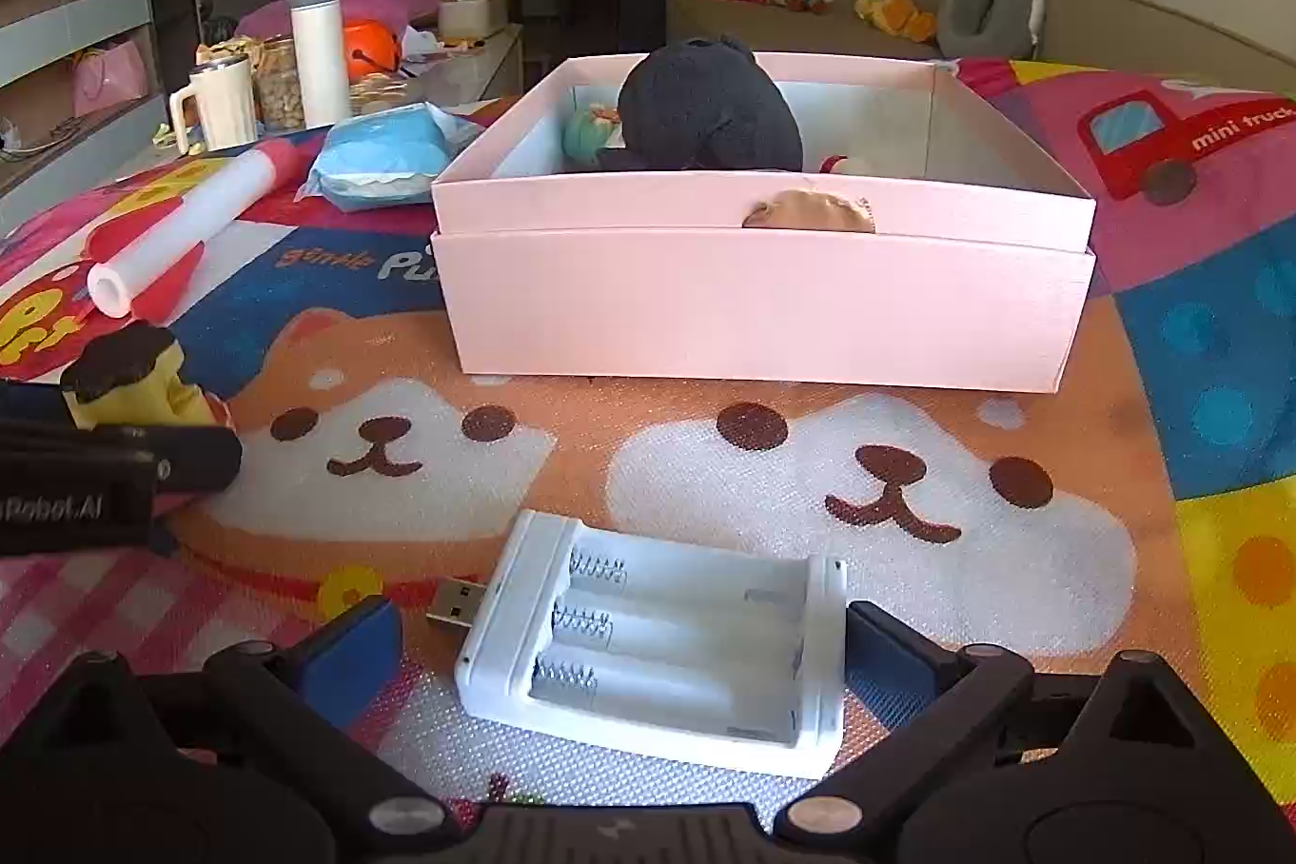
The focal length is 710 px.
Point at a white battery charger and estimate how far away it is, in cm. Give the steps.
Location: (654, 645)
Endpoints: (473, 618), (844, 670)
Apparent size = sqrt((844 - 473)**2 + (670 - 618)**2) = 375 px
Physical size ~ 7.2 cm
Distance from the camera = focal length * physical size / apparent size = 710 * 7.2 / 375 = 13.6 cm
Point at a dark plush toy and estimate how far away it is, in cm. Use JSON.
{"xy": [706, 108], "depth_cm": 24.0}
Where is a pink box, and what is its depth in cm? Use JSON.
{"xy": [758, 303], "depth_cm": 19.4}
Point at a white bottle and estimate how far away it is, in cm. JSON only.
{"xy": [321, 50], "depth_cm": 70.6}
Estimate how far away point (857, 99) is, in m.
0.311
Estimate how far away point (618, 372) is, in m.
0.217
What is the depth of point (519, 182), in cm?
18.2
